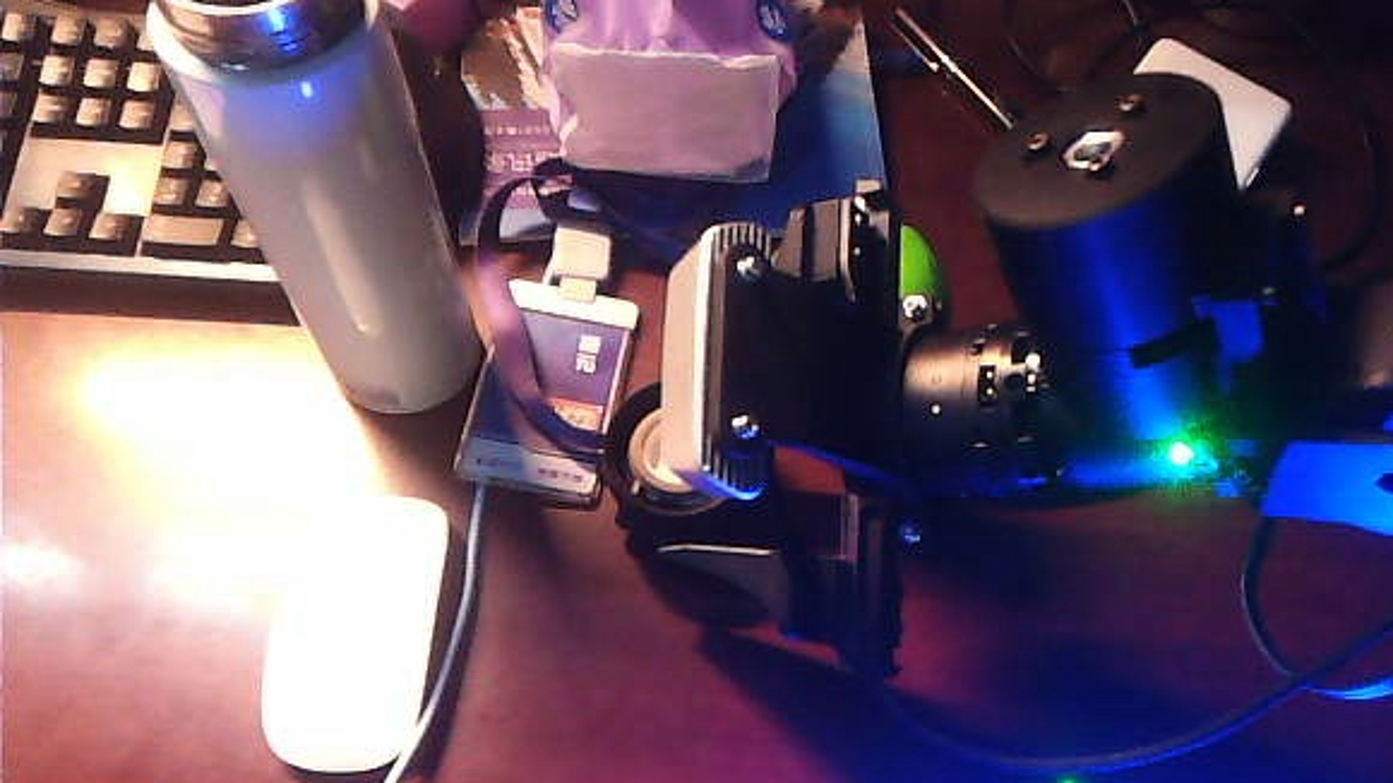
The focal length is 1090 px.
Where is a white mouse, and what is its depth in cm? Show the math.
Location: (349, 642)
Endpoints: (330, 772), (371, 501)
Span in the image = √((371 - 330)² + (772 - 501)²) = 274 px
Actual span ≈ 10.9 cm
Depth = focal length · actual span / span in the image = 1090 · 10.9 / 274 = 43.4 cm
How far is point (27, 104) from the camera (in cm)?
48.9
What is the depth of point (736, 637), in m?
0.44
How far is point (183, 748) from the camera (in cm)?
40.5
